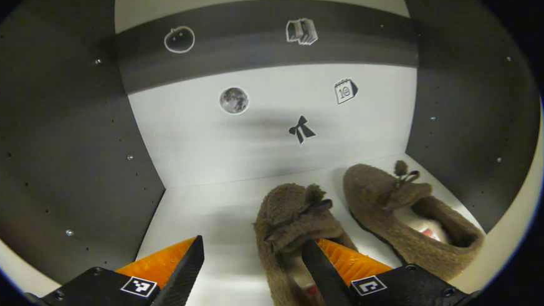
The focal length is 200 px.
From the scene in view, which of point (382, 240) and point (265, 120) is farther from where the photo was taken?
point (265, 120)

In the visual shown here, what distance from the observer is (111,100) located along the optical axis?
20.2 centimetres

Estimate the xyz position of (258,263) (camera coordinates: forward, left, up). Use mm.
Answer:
(205, 13, -151)

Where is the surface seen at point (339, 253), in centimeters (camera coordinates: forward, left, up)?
(11.0, -4.6, -7.5)

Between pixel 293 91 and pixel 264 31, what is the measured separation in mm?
110

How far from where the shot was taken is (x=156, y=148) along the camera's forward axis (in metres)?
0.278

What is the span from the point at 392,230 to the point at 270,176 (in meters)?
0.231

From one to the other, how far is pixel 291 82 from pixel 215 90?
110 millimetres

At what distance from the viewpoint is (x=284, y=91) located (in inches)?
11.03

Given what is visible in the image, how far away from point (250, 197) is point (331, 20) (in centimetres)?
35.3

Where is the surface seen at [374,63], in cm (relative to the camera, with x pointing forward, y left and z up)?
(28.3, -18.2, 17.7)

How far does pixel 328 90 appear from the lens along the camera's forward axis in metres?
0.293

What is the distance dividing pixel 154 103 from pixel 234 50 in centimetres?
14.2

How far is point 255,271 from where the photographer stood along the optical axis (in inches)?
7.64

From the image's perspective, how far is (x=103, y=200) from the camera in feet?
0.560

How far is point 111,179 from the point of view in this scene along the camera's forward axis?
0.648ft

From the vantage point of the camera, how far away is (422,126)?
315mm

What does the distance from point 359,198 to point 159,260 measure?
0.239m

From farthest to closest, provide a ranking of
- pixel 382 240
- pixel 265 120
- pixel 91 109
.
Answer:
pixel 265 120
pixel 382 240
pixel 91 109

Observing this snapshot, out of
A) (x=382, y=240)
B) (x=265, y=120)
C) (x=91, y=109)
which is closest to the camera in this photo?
(x=91, y=109)

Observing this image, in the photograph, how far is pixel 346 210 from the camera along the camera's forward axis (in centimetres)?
28.3

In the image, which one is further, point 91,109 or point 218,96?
point 218,96

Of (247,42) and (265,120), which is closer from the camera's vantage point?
(247,42)
